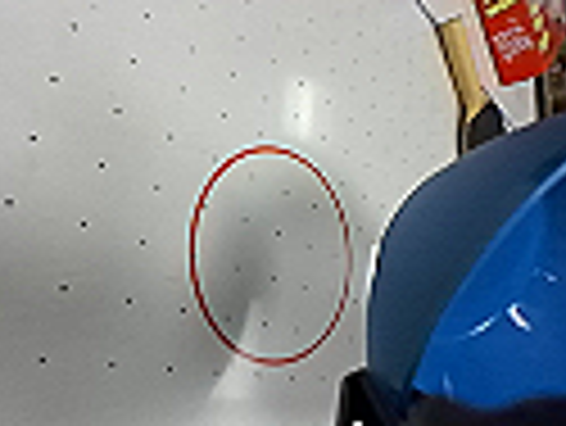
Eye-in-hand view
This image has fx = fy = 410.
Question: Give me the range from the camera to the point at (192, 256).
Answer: 19.3 cm

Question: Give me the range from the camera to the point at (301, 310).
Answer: 23.6 cm

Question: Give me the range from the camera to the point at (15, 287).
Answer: 14.6 cm

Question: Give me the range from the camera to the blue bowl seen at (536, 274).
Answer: 16.4 cm

